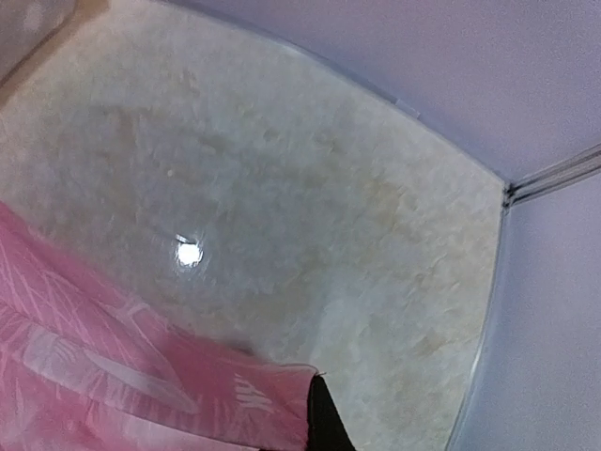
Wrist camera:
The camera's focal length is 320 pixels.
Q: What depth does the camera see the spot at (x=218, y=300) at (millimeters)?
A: 313 millimeters
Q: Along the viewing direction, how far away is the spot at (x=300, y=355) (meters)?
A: 0.324 meters
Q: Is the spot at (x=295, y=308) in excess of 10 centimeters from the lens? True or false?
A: True
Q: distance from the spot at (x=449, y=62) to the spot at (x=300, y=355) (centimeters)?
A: 40.7 centimeters
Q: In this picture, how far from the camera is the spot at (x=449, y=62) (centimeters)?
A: 35.7 centimeters
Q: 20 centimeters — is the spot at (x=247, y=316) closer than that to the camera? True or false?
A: False
